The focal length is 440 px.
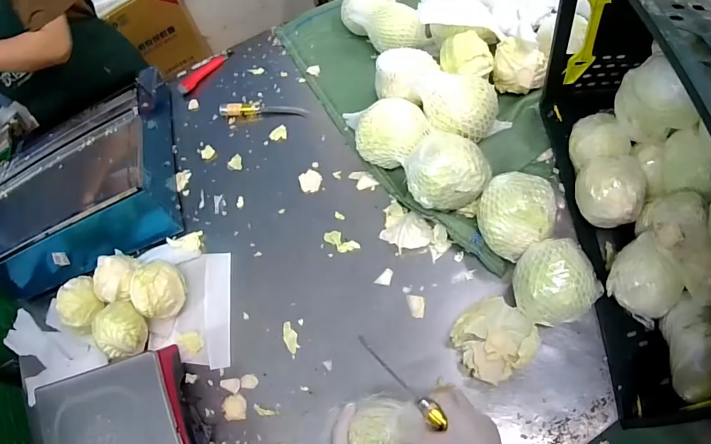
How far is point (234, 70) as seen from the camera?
957 mm

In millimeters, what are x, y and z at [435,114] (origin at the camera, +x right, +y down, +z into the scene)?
(132, -177, 703)

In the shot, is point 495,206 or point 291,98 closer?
point 495,206

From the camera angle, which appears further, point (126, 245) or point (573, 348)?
point (126, 245)

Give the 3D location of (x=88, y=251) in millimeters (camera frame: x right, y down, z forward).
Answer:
(-538, 78, 767)

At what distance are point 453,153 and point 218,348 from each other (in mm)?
475

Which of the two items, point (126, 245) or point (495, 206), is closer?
point (495, 206)

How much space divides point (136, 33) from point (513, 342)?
60.05 inches

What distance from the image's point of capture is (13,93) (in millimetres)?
866

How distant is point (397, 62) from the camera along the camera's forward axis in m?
0.72

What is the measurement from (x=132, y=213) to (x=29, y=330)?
0.36m

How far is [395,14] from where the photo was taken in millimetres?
821

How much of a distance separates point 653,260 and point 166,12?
1613 millimetres

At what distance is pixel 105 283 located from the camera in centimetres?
65.2

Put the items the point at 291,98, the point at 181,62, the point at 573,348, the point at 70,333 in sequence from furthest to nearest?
1. the point at 181,62
2. the point at 291,98
3. the point at 70,333
4. the point at 573,348

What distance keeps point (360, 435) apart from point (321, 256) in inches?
12.52

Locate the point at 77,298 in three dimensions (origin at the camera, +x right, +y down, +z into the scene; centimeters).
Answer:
(-48.0, 14.7, 64.0)

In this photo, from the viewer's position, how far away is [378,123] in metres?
0.71

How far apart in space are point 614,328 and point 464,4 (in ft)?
2.07

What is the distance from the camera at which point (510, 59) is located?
27.98 inches

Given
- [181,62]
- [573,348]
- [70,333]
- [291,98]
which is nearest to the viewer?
[573,348]

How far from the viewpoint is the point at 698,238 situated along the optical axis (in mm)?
400

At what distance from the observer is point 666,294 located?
0.47 m
